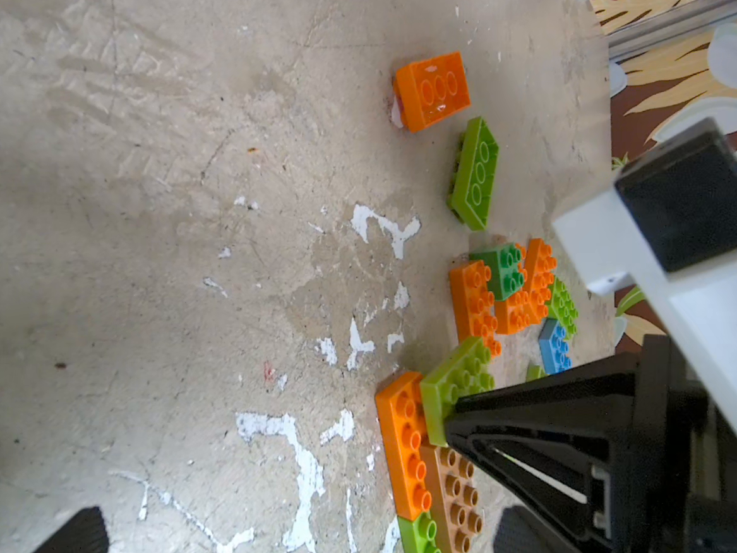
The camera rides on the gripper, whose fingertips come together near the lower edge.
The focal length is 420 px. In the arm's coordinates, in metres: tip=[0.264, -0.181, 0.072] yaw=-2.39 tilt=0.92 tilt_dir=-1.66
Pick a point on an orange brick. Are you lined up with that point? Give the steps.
Orange brick: pixel (398, 402)
Spot straight below the gripper: (176, 469)
Gap right in the picture ≈ 0.111 m
Gap up in the picture ≈ 0.009 m
Picture right, in the arm's axes = (cos(yaw), sin(yaw)) = (cos(-2.39), sin(-2.39)) = (-0.731, -0.683)
Picture up, in the arm's axes = (-sin(yaw), cos(yaw)) = (0.683, -0.731)
Move = gap right * picture right + gap up * picture up = 0.111 * (-0.731, -0.683) + 0.009 * (0.683, -0.731) = (-0.075, -0.082) m
Goal = tip + move = (0.264, -0.181) + (-0.075, -0.082) = (0.189, -0.263) m
Distance to move = sqrt((-0.075)^2 + (-0.082)^2) = 0.111 m
Lined up (within 0.02 m)? 0.111 >= 0.02, so no
